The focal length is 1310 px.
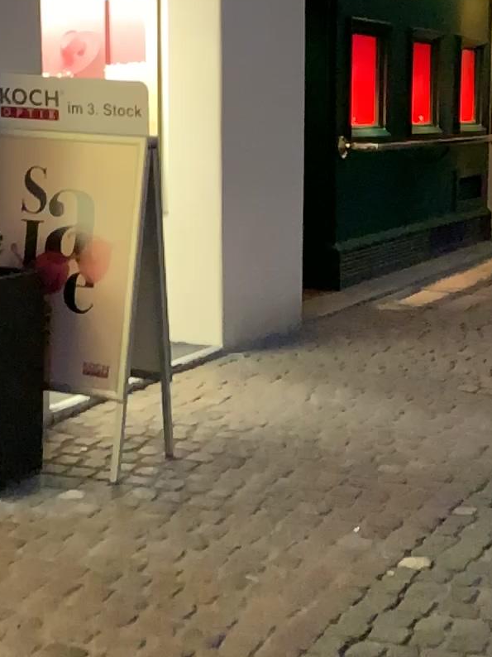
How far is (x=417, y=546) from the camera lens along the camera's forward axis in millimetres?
3853

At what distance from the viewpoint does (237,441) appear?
4916 mm

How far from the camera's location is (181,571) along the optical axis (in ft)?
12.0

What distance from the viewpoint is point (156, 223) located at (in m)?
4.56

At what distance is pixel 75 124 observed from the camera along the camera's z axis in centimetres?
457

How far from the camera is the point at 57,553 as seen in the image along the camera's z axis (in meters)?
3.78

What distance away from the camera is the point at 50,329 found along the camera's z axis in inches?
179

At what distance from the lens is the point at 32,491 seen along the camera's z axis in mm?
4320
